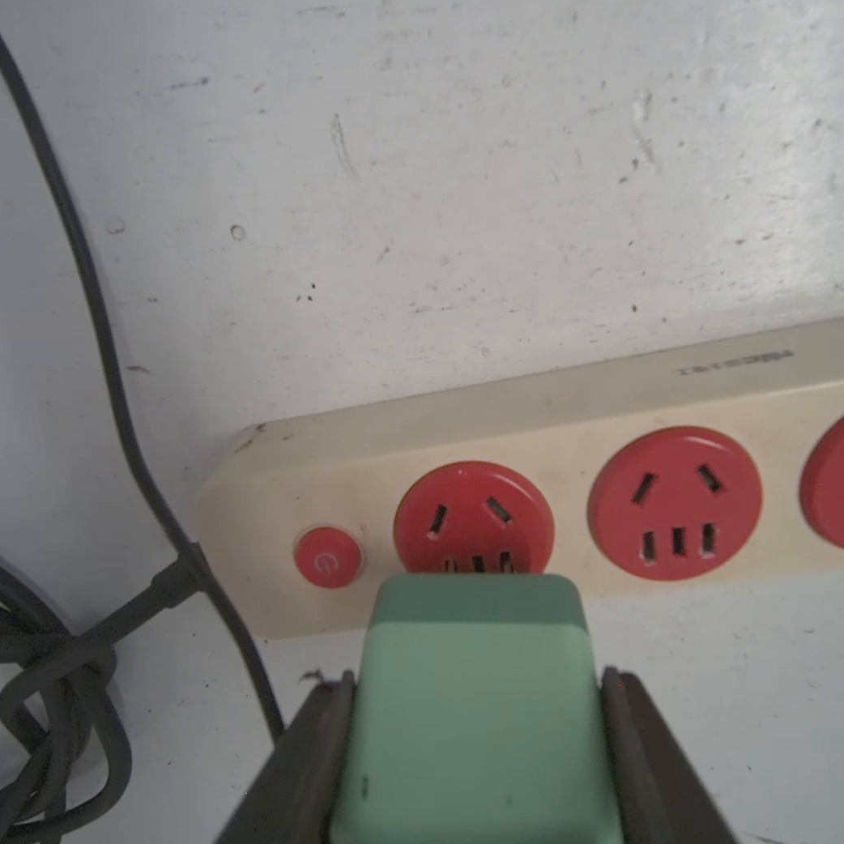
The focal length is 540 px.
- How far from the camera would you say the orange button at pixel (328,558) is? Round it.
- Approximately 13 cm.
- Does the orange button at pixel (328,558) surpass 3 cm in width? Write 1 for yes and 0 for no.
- 0
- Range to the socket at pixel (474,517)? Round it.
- Approximately 12 cm.
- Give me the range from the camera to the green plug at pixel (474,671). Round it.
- Approximately 9 cm.
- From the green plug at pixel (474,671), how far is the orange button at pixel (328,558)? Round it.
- Approximately 5 cm.
